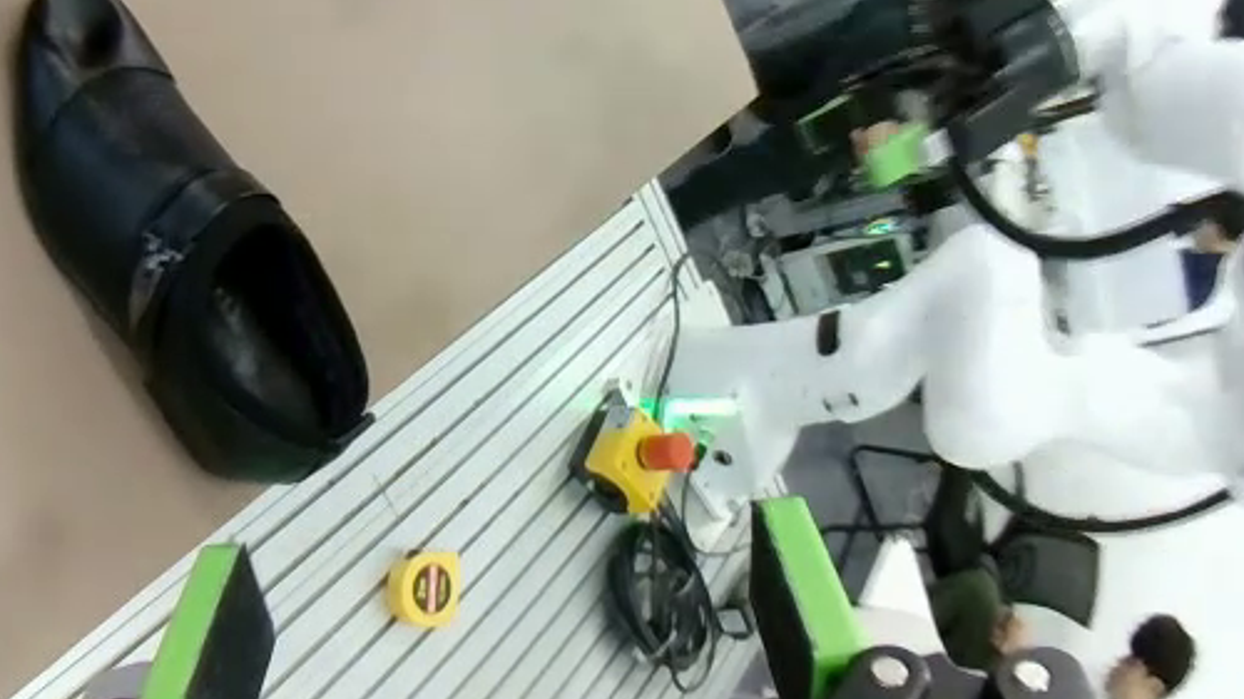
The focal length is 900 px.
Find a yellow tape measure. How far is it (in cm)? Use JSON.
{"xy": [421, 590], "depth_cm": 67.7}
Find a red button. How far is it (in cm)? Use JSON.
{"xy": [677, 451], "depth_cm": 80.5}
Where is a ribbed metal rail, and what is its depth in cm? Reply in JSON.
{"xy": [516, 498], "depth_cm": 79.1}
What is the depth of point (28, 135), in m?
0.383
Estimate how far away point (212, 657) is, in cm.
11.7
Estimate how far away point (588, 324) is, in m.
0.905
